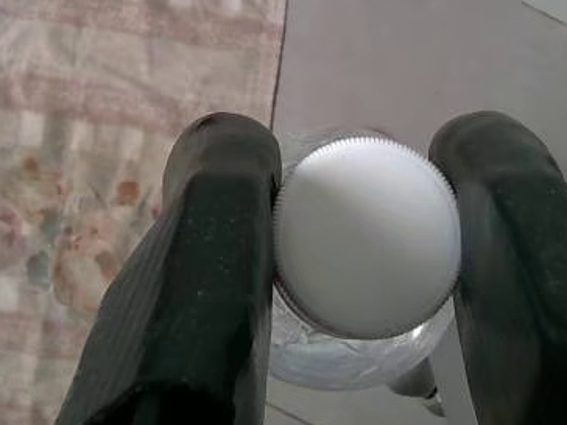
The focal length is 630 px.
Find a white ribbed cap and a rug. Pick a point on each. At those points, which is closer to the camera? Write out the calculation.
White ribbed cap: at (366, 217), depth ≈ 8.2 cm
Rug: at (97, 3), depth ≈ 65.4 cm
Compare the depths: 8.2 < 65.4
Closer: white ribbed cap
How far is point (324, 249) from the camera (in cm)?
8.1
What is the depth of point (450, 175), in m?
0.088
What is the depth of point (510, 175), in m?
0.075
